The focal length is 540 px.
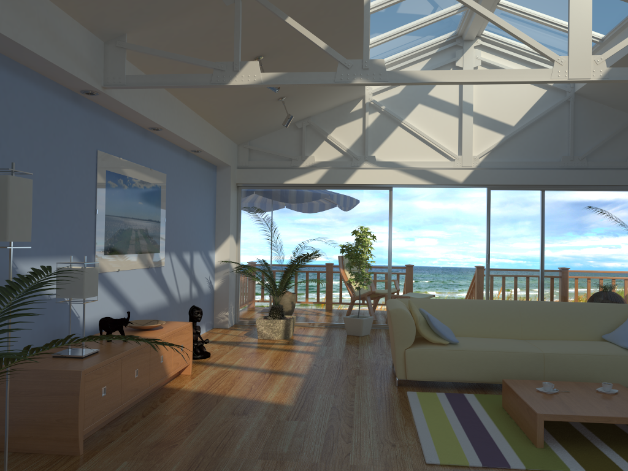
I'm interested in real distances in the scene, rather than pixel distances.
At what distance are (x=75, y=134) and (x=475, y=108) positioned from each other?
544 centimetres

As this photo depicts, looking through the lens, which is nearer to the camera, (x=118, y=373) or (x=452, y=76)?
(x=118, y=373)

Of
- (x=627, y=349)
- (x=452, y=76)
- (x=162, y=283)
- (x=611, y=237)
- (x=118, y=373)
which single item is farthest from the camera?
(x=611, y=237)

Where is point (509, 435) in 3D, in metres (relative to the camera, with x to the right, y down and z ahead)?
(1.20, 1.22, 3.32)

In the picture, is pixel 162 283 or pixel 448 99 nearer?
pixel 162 283

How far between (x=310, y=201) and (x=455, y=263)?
7.27m

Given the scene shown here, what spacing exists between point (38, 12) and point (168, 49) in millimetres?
1289

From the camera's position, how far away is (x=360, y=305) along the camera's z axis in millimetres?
7614

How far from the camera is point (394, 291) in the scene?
8680mm

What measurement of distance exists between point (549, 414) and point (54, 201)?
10.9 feet

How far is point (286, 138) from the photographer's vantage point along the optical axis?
305 inches

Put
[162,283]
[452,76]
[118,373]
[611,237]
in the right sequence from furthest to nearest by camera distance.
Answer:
[611,237] > [162,283] > [452,76] > [118,373]

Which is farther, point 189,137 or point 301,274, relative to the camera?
point 301,274

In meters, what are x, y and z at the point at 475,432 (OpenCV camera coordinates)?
(1.00, 1.22, 3.35)

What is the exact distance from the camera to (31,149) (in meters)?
3.33

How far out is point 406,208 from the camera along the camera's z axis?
14055 mm

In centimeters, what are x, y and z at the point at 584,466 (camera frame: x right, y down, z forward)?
(142, 121, 286)

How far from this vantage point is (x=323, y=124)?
7.68 m

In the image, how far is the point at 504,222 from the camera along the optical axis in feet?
24.3

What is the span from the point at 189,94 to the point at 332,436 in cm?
353

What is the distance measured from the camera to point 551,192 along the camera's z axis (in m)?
7.34

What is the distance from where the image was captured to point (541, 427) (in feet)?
10.2

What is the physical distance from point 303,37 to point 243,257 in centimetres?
365
